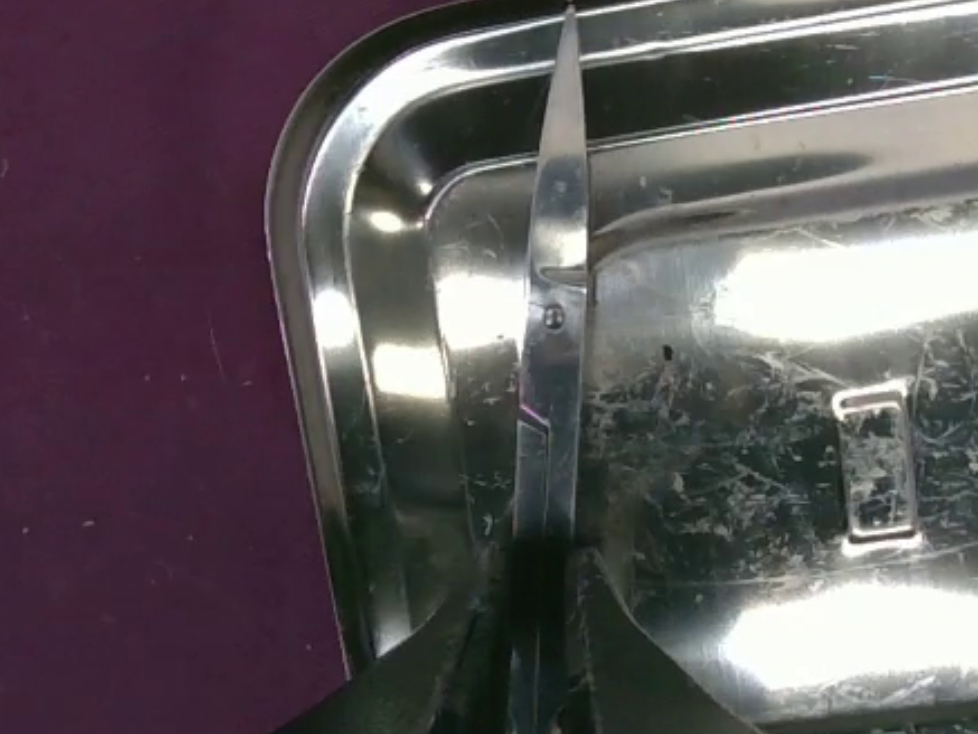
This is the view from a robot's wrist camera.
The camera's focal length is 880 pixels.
how far is the hand from the tray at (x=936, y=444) at the finger tips
Roughly 6.9 centimetres.
